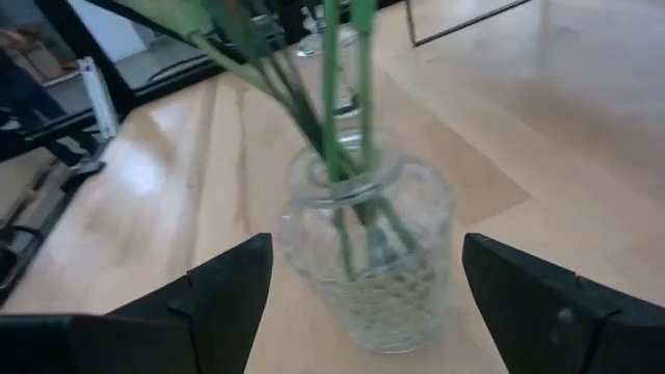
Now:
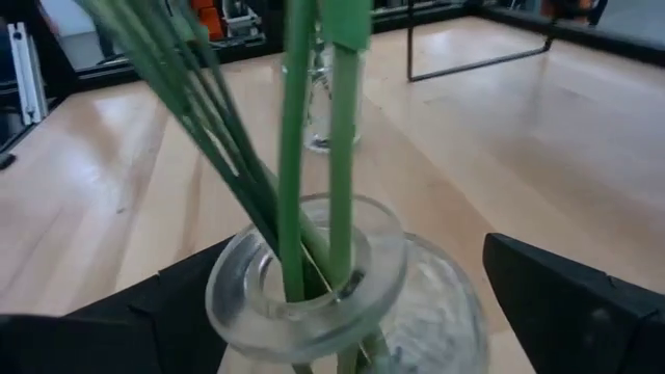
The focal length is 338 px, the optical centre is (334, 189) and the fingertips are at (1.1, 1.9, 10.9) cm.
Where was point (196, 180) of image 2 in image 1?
[243, 160]
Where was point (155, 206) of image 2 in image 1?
[214, 182]
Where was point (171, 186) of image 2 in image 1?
[225, 167]
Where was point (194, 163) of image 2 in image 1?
[240, 146]
